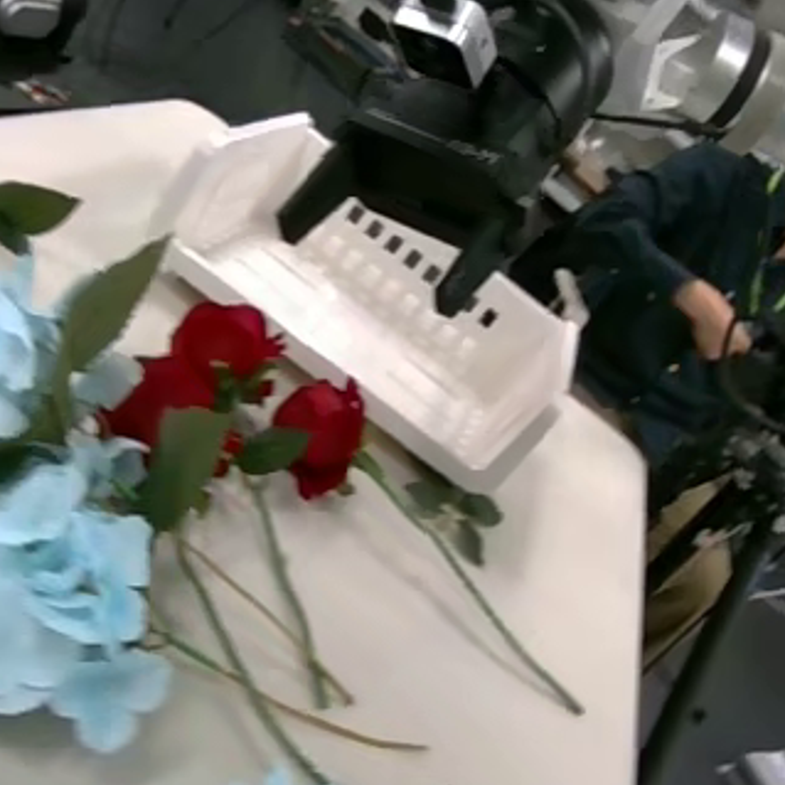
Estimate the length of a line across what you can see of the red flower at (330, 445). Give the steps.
True size ≈ 7.6 cm
Opposite edges: (308, 385), (344, 482)
Size in the image = √((344 - 308)² + (482 - 385)²) = 103 px
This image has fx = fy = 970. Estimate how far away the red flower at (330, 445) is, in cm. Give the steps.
Distance from the camera = focal length · true size / size in the image = 970 · 7.6 / 103 = 71.6 cm
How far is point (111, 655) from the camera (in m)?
0.409
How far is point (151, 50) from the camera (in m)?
3.389
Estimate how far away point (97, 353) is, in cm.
49.9
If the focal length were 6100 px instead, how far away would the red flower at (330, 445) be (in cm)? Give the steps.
Distance from the camera = focal length · true size / size in the image = 6100 · 7.6 / 103 = 450.1 cm
